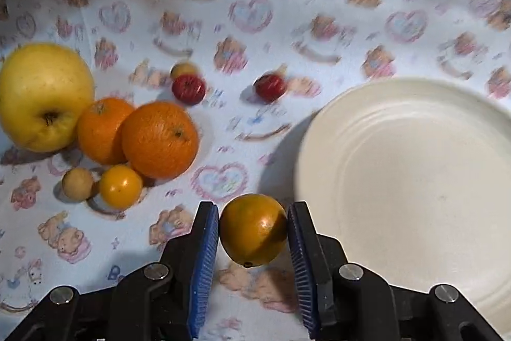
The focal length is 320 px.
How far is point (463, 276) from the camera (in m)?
0.14
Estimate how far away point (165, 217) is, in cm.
18.6
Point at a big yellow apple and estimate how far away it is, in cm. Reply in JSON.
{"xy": [43, 96], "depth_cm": 18.2}
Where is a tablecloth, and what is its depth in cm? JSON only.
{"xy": [357, 7], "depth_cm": 23.3}
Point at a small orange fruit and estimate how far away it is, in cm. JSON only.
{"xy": [253, 229], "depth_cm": 11.4}
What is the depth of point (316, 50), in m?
0.27
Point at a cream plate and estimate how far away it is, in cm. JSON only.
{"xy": [435, 194], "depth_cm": 17.6}
